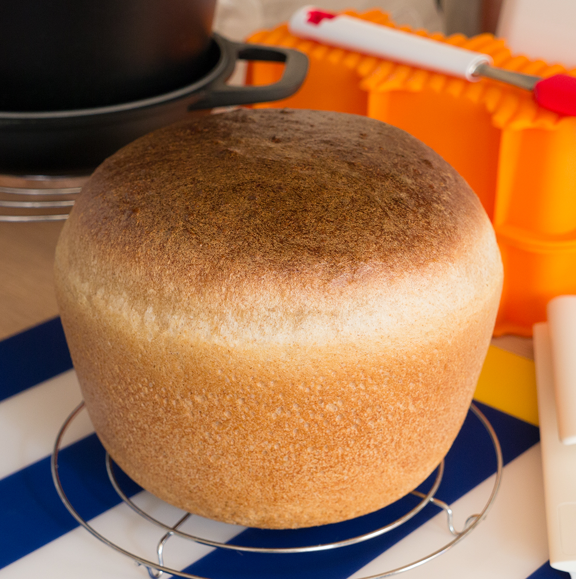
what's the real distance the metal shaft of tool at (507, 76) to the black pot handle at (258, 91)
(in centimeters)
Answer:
15.6 centimeters or so.
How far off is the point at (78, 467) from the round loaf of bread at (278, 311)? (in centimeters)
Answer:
Approximately 18.0 centimeters.
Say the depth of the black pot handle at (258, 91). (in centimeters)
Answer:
60.7 centimeters.
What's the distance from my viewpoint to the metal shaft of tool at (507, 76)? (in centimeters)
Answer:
Maybe 63.8 centimeters.
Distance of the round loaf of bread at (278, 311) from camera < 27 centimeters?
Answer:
no
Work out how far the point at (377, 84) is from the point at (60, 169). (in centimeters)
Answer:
It's about 22.0 centimeters.
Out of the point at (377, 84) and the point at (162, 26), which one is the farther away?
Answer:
The point at (377, 84) is deeper.
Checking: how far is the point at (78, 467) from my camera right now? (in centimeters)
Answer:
Roughly 56.6 centimeters.
